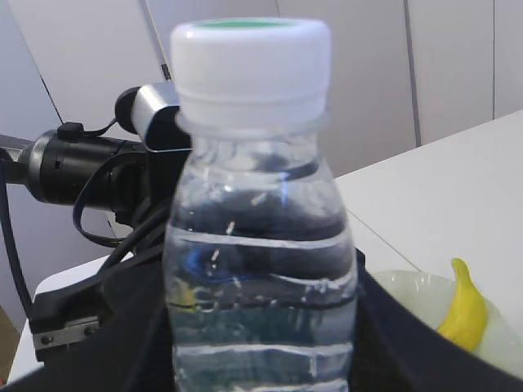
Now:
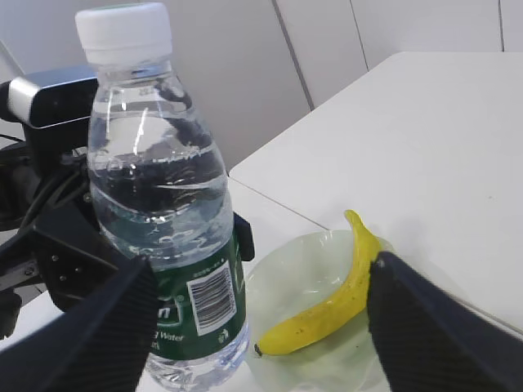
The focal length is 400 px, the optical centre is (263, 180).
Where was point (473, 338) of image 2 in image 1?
on the gripper
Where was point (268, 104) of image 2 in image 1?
[372, 128]
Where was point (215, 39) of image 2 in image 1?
[337, 53]
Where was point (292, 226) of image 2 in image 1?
[381, 257]
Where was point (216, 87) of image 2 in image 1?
[326, 100]
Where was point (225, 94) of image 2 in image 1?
[333, 108]
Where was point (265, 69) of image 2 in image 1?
[380, 92]
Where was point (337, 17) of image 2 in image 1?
[473, 55]
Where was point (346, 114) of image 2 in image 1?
[462, 157]
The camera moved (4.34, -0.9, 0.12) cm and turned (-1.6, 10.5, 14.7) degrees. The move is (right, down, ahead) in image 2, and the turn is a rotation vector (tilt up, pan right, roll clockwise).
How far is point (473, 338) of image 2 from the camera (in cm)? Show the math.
Same point in image 1: it moves with the camera, so can't triangulate
Estimated depth ≈ 7.4 cm
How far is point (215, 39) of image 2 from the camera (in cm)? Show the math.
Same point in image 1: (337, 53)
Lens distortion: small
Without the rotation = (337, 53) rotated by (1.6, -10.5, -14.7) degrees = (228, 37)
Shift in x = 228 − 215 = 13 px
Pixels from centre = 228 − 263 = -35 px
Depth = (focal length × move right − pixels from centre × move ahead) / shift = (400 × 4.34 − (-35) × 0.12) / 13 = (1736 − (-4.2)) / 13 = 1740.2 / 13 = 133.9 cm
